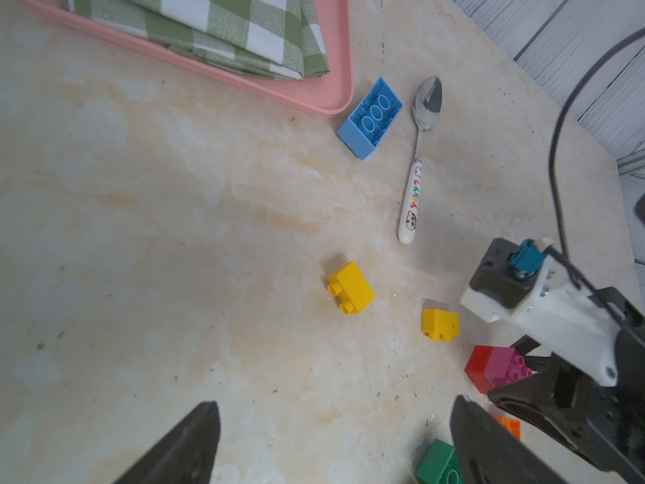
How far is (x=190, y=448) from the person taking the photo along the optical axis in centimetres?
7.5

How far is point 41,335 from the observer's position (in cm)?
12.8

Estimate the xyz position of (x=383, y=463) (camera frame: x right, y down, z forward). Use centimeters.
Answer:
(4.6, 15.6, 19.5)

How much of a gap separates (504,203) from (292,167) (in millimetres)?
301

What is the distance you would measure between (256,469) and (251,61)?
0.812 feet

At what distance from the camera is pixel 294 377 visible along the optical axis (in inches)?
7.02

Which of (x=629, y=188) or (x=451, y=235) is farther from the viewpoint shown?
(x=629, y=188)

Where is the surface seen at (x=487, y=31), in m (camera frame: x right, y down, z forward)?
(0.266, -0.315, 0.445)

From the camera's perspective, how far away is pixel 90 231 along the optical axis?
14.6cm

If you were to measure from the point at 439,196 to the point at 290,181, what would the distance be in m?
0.172

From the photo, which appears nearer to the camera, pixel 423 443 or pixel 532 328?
pixel 532 328

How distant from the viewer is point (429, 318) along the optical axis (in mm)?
236

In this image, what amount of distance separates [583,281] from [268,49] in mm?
250

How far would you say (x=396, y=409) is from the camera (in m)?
0.210

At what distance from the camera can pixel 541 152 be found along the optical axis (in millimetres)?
450

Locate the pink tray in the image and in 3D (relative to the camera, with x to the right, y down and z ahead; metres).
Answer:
[323, 104], at (0.001, -0.108, 0.237)

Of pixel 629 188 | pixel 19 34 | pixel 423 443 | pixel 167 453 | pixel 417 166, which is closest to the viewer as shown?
pixel 167 453

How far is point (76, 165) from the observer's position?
5.88 inches
